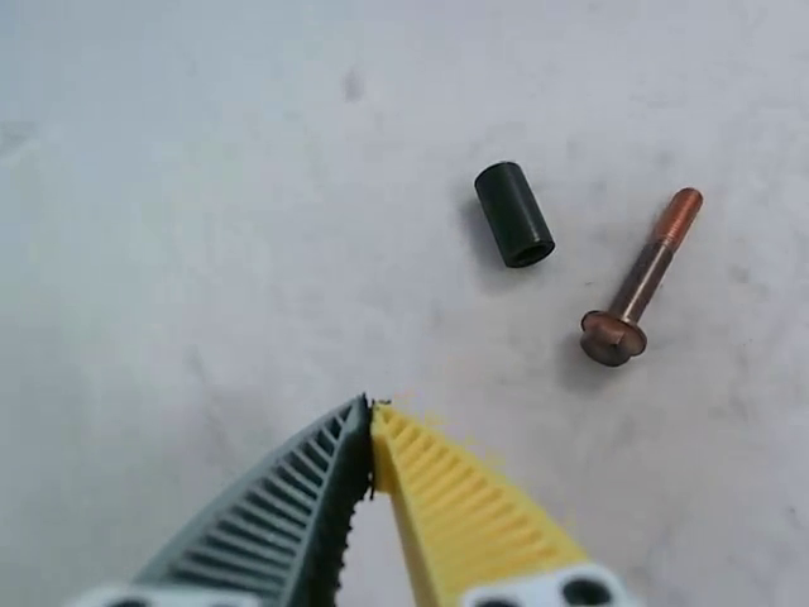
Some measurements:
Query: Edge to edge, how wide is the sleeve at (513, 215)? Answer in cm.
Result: roughly 1.8 cm
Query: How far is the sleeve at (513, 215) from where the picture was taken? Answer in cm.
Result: roughly 19.4 cm
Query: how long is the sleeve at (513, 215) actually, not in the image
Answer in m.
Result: roughly 0.038 m
